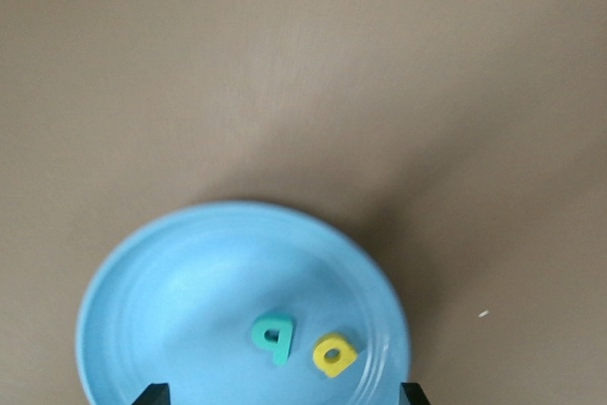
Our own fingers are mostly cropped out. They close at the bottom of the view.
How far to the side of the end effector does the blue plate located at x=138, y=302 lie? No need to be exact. Laterally, the blue plate located at x=138, y=302 lies away from the gripper tips by 10 cm to the left.
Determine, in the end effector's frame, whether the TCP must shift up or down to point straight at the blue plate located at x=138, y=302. In the gripper frame, the vertical direction toward the blue plate located at x=138, y=302 is up.
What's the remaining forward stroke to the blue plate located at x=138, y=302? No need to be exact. The approach depth from the fingertips to the blue plate located at x=138, y=302 is about 8 cm.
